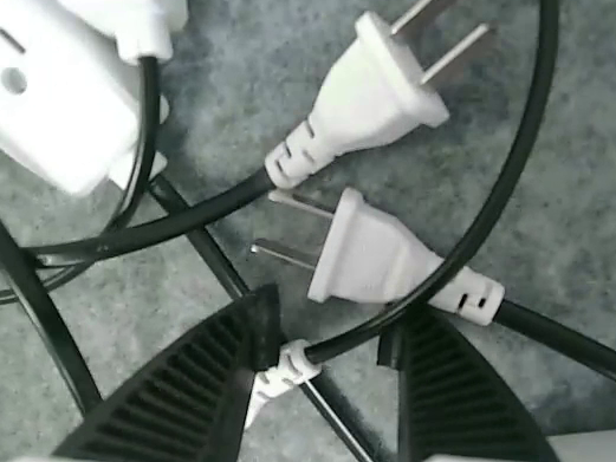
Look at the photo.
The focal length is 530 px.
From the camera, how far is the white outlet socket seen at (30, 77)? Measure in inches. It's about 4.3 inches away.
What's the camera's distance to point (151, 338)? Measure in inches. I'd say 5.5 inches.
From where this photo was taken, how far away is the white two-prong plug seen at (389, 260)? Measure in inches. That's 4.4 inches.
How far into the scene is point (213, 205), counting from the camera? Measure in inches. Close to 4.8 inches.
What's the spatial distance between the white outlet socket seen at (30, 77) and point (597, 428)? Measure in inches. They're about 5.5 inches apart.
